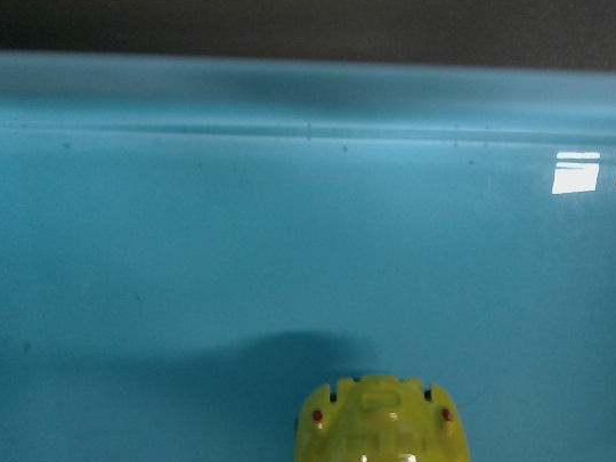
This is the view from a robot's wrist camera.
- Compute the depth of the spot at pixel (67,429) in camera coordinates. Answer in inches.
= 6.9
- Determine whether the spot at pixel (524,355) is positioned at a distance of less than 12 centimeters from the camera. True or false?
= false
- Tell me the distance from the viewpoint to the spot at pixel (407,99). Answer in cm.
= 15.4
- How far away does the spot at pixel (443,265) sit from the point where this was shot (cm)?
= 16.4
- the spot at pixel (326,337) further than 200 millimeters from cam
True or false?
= false
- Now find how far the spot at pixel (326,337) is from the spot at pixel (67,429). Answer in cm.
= 9.1
